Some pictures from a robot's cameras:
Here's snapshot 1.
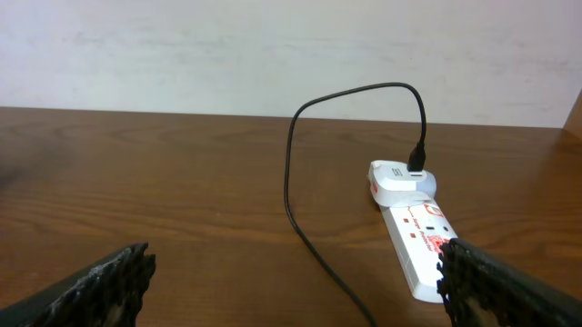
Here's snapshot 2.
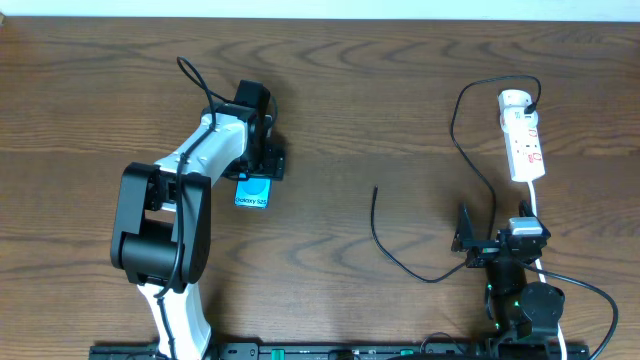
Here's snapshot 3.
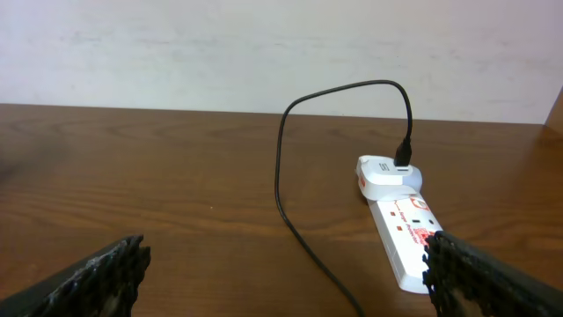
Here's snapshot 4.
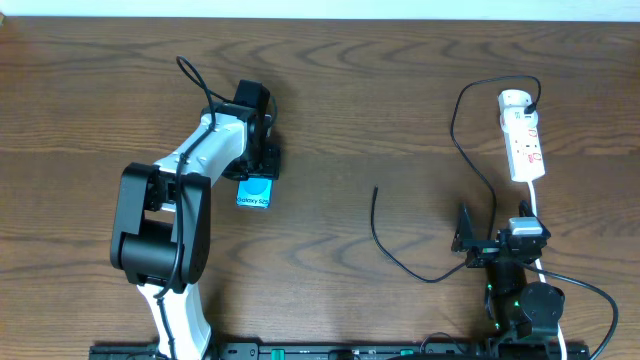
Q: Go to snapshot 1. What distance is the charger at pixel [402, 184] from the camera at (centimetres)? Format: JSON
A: {"result_cm": 32.9}
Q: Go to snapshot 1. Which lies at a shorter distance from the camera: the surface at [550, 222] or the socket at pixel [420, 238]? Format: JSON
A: {"result": "socket at pixel [420, 238]"}
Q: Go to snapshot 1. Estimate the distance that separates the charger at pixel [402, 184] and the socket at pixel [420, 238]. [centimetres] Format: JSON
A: {"result_cm": 6.1}
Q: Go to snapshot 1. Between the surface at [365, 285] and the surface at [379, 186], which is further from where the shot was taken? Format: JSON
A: {"result": "surface at [379, 186]"}
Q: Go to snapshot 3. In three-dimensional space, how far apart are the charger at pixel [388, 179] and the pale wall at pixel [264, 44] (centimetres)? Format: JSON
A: {"result_cm": 35.8}
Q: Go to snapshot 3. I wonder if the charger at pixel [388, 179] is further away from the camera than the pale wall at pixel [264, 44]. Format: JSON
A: {"result": false}
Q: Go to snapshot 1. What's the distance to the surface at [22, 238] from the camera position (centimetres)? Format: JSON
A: {"result_cm": 31.5}
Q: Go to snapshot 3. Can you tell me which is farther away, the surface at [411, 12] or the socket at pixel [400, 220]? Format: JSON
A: {"result": "surface at [411, 12]"}
